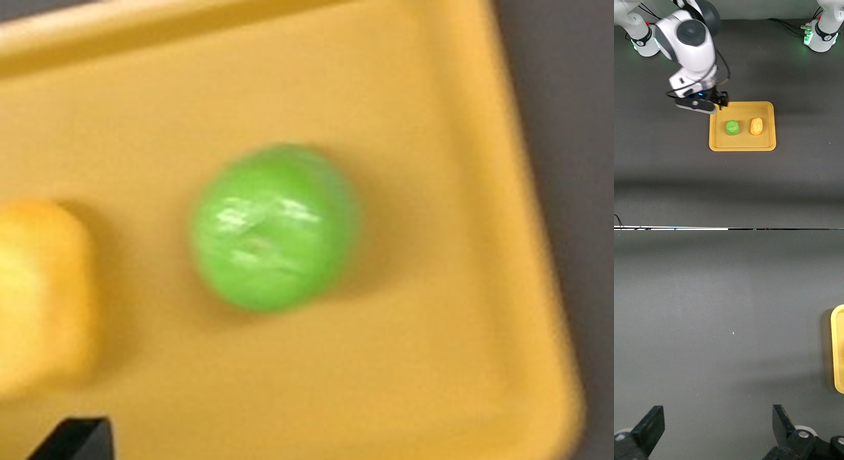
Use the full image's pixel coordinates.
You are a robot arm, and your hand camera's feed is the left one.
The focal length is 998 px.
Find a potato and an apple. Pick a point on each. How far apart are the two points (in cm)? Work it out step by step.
Potato: at (24, 296), depth ≈ 43.8 cm
Apple: at (273, 227), depth ≈ 43.0 cm
Difference across the image ≈ 11.7 cm
Depth difference = 43.8 - 43.0 = 0.8 cm
Straight-line distance = √(difference across the image² + depth difference²) = √(11.7² + 0.8²) = 11.7 cm
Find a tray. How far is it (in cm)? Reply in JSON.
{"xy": [396, 381], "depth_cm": 49.6}
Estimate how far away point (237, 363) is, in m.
0.495
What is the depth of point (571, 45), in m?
0.488
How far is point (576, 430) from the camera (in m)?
0.500
